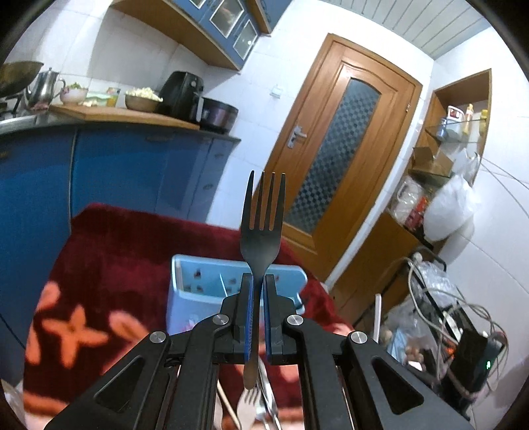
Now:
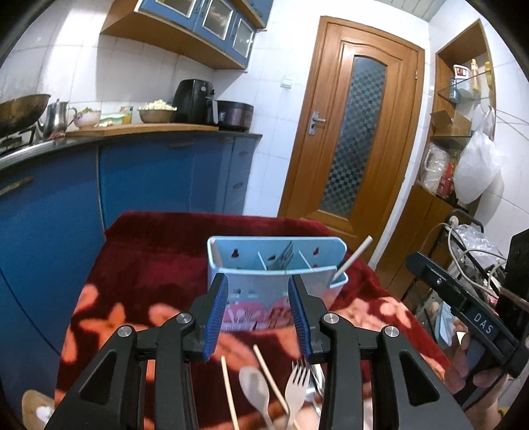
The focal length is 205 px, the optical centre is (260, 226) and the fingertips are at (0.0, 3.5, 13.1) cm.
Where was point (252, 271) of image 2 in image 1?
[211, 297]
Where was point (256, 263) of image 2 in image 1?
[217, 285]
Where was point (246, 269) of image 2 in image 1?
[206, 293]
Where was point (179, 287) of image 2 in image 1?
[139, 295]
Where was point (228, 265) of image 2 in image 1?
[189, 284]
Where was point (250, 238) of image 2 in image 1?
[214, 261]
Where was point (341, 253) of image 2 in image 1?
[300, 283]
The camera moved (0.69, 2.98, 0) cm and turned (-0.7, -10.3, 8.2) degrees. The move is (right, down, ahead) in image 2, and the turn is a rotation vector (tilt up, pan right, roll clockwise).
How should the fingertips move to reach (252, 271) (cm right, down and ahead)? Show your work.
In image 1: (211, 297)
Lens distortion: too large to triangulate
Estimated depth ~ 19.9 cm
Right of the camera = (x - centre x) * depth / focal length = (252 - 260) * 19.9 / 205 = -0.8 cm
Down from the camera = (y - centre y) * depth / focal length = (271 - 226) * 19.9 / 205 = 4.4 cm
Offset = (right, down, depth) - fingertips = (-0.8, 4.4, 19.9) - (0.0, 3.5, 13.1) = (-0.8, 0.9, 6.8) cm
If I closed now, would that point be between the fingertips? no
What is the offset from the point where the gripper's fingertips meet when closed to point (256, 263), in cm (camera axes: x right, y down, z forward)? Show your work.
In image 1: (217, 285)
Lens distortion: too large to triangulate
Estimated depth ~ 27.0 cm
Right of the camera ~ -0.4 cm
Down from the camera ~ 5.0 cm
Offset = (right, down, depth) - fingertips = (-0.4, 5.0, 27.0) - (0.0, 3.5, 13.1) = (-0.4, 1.5, 13.9) cm
If I closed now, would that point be between the fingertips? no
